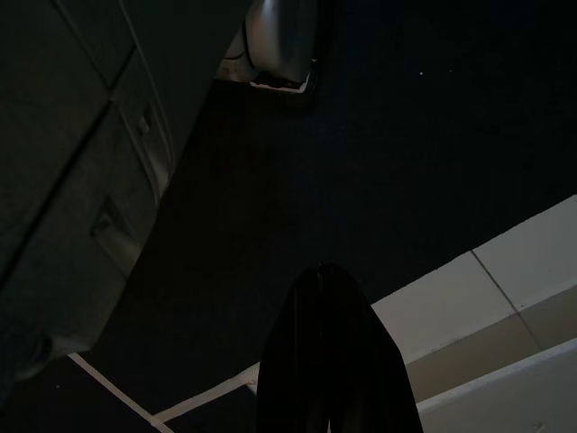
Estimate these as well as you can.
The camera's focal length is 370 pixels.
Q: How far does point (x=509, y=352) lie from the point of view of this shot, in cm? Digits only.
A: 59.4
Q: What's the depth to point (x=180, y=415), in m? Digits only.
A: 0.933
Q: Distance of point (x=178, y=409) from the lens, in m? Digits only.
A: 0.920
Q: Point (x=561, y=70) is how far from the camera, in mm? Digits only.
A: 483
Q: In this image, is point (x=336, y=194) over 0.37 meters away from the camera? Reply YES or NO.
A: YES
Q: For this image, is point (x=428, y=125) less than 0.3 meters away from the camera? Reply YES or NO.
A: NO
